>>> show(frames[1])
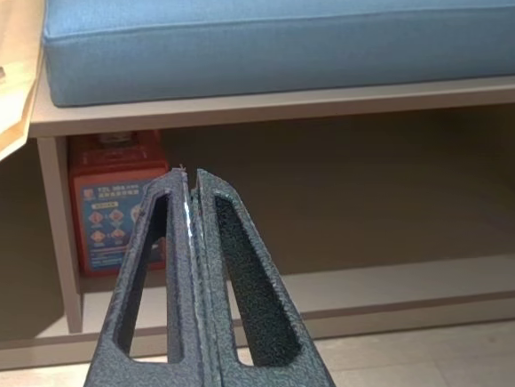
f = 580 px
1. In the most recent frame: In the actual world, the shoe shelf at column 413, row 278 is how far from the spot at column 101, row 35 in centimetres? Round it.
62 centimeters
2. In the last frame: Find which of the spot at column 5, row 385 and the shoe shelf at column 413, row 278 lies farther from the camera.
The shoe shelf at column 413, row 278
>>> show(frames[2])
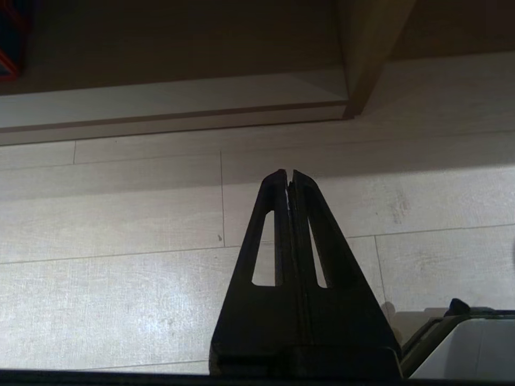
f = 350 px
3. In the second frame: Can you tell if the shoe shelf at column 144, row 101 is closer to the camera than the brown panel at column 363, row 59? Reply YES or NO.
NO
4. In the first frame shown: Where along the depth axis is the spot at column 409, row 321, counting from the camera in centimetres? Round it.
94 centimeters
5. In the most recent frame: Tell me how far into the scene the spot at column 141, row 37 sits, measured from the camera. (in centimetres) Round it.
72 centimeters
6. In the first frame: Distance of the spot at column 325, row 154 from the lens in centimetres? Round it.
116 centimeters
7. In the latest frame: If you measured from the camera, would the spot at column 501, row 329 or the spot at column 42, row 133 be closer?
The spot at column 501, row 329
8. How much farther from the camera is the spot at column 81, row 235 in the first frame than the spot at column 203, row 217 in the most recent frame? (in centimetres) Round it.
11 centimeters
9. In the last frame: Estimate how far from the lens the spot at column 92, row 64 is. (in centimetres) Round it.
70 centimeters
